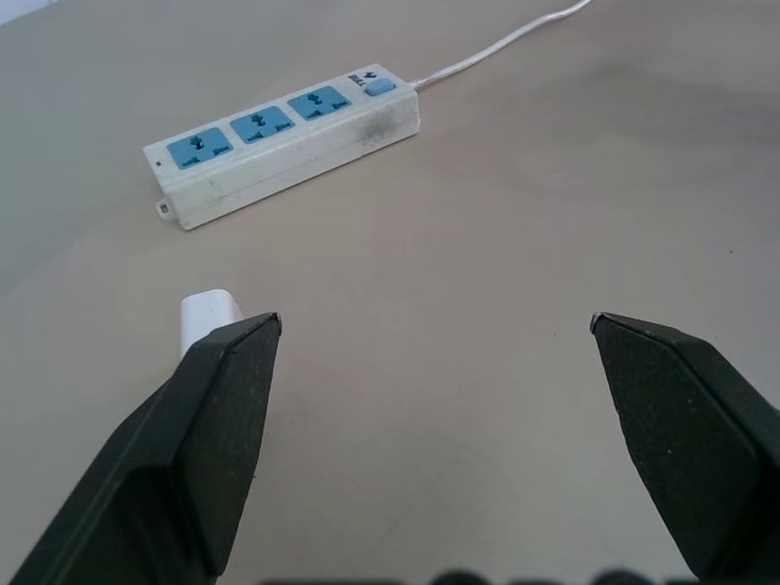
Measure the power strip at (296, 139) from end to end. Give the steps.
True span ≈ 16.2 cm
Edges: (162, 189), (416, 95)
Apparent span = √((416 - 162)² + (189 - 95)²) = 271 px
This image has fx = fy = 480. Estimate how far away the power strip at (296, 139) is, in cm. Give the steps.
Depth = focal length · true span / apparent span = 480 · 16.2 / 271 = 28.7 cm
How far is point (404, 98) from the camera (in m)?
0.303
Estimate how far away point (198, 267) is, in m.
0.254
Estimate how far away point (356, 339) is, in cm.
21.9
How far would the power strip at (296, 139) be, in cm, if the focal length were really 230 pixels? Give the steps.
Depth = focal length · true span / apparent span = 230 · 16.2 / 271 = 13.7 cm
